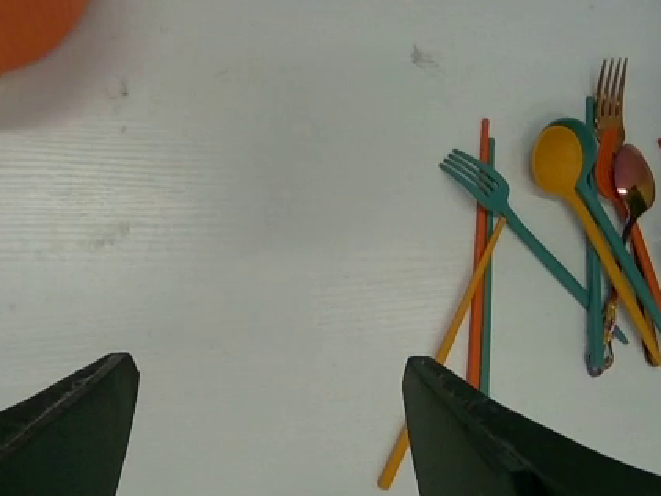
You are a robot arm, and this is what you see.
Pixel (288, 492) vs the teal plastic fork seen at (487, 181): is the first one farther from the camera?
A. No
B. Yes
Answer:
A. No
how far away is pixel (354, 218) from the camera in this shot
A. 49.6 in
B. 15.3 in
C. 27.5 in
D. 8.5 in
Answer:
B. 15.3 in
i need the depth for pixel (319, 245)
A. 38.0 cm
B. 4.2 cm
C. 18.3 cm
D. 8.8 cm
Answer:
A. 38.0 cm
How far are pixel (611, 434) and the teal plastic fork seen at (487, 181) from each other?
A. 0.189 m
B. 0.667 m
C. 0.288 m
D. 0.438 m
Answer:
A. 0.189 m
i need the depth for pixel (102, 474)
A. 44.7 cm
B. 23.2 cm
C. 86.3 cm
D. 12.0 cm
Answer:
D. 12.0 cm
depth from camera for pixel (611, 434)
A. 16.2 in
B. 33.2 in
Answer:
A. 16.2 in
